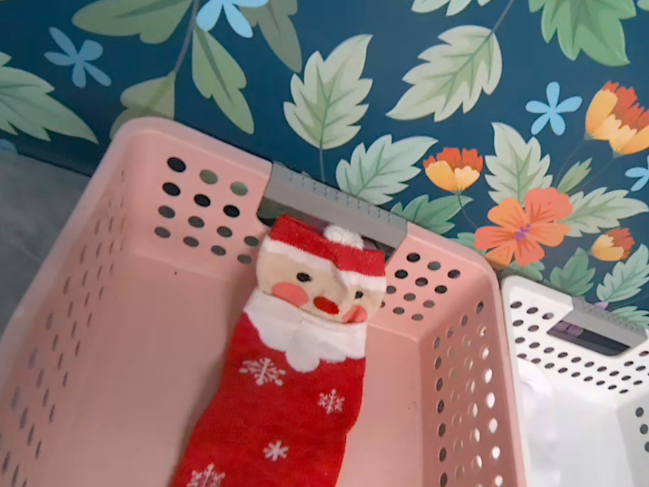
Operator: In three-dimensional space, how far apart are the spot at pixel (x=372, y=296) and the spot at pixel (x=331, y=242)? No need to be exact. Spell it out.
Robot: four centimetres
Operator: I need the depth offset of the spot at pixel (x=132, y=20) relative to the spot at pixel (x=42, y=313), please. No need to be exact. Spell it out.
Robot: nine centimetres
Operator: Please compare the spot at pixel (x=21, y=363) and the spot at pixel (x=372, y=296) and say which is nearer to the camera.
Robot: the spot at pixel (x=21, y=363)
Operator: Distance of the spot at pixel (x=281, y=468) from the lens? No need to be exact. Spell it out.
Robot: twenty-five centimetres
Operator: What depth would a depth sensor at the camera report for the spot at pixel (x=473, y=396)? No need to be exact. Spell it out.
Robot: twenty-seven centimetres
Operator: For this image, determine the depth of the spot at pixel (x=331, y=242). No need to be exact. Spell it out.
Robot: twenty-nine centimetres
